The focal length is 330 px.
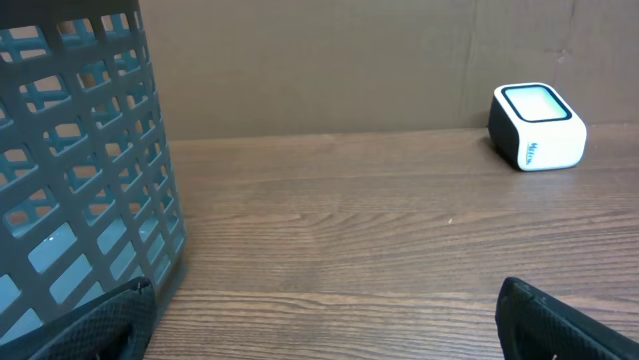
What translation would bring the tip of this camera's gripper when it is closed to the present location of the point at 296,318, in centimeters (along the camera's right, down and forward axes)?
(-2.1, 8.5, 18.5)

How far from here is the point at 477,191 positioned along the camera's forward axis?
16.26 inches

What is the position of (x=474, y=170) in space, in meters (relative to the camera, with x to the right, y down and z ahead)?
(0.218, -0.015, 0.458)

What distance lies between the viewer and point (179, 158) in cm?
57.8

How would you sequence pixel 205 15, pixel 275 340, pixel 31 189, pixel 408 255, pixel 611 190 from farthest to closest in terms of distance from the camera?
pixel 205 15 → pixel 611 190 → pixel 408 255 → pixel 275 340 → pixel 31 189

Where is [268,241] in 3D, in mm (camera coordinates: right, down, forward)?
(-60, 68, 367)

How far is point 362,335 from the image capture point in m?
0.261

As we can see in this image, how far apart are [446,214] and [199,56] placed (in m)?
0.505

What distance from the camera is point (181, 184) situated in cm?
49.6

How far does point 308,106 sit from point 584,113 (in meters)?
0.489

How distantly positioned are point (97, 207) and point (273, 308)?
164 millimetres

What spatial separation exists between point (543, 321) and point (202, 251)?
34.7cm

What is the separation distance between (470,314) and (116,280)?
26.9cm

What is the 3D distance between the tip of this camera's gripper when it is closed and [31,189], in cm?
14.9

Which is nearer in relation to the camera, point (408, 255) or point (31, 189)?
point (31, 189)

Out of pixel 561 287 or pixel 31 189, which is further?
pixel 561 287

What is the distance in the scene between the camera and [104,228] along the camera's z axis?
7.80 inches

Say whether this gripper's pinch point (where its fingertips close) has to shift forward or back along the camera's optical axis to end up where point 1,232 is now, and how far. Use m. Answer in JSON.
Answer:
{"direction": "forward", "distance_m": 0.043}

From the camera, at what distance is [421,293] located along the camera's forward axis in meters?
0.290

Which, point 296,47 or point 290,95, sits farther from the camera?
point 290,95

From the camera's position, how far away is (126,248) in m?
0.229

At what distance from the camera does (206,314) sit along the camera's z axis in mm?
291

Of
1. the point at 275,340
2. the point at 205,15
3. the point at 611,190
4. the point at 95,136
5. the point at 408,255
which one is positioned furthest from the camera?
the point at 205,15

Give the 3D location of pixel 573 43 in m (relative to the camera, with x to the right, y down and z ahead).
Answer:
(0.400, -0.218, 0.509)

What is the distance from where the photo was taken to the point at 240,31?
561 mm

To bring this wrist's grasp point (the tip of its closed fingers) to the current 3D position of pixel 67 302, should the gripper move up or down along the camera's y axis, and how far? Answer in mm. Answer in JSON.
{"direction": "down", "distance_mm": 31}

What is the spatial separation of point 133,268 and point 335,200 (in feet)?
0.824
